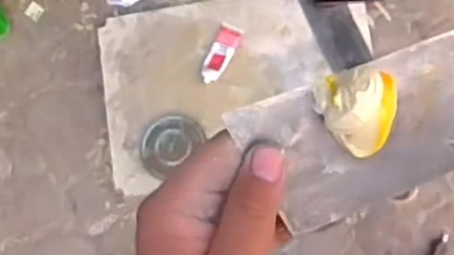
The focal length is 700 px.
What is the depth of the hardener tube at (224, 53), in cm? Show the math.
Opposite edges: (233, 26), (206, 83)
Actual size ≈ 13.6 cm
Size in the image = √((233 - 206)² + (83 - 26)²) = 63 px
Distance from the camera = focal length · actual size / size in the image = 700 · 13.6 / 63 = 151.1 cm
